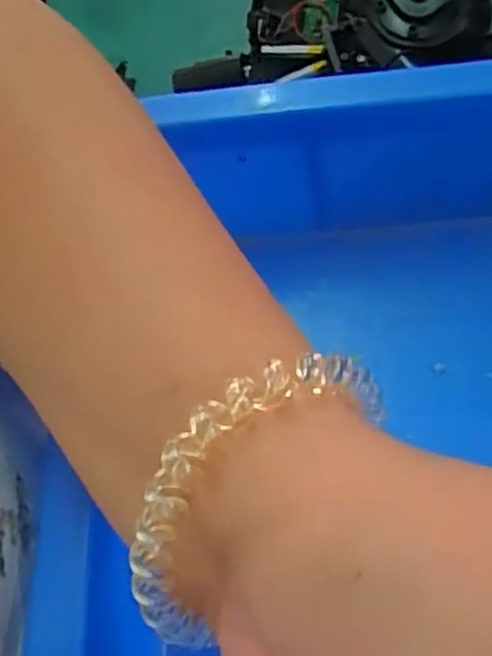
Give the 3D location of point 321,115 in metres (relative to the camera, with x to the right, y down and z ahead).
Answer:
(0.030, -0.082, 0.277)

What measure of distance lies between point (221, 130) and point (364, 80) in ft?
0.194

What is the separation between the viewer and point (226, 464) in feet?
0.420

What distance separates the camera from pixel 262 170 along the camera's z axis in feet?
0.989

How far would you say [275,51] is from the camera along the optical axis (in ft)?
1.120

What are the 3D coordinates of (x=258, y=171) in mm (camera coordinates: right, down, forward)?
(6, -66, 303)

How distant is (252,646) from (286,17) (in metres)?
0.305

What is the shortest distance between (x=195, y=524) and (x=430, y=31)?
0.814 feet

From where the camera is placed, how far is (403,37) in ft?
0.989

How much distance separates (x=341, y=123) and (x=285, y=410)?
0.585 feet

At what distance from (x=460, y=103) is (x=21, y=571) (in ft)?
0.729

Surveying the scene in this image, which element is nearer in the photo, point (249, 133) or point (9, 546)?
point (9, 546)

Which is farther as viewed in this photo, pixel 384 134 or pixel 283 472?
pixel 384 134

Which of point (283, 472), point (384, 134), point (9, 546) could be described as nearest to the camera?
point (283, 472)

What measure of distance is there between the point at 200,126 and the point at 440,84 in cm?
9.4

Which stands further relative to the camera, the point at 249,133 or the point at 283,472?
the point at 249,133

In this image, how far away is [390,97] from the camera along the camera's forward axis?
27.3cm

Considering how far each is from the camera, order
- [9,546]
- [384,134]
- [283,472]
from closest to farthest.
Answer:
[283,472] → [9,546] → [384,134]

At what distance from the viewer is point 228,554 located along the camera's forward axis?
124mm

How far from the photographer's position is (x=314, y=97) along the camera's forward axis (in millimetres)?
280

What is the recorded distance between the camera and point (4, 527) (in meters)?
0.207

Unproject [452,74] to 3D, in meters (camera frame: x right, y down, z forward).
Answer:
(0.080, -0.097, 0.271)

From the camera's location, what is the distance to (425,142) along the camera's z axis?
0.285 m
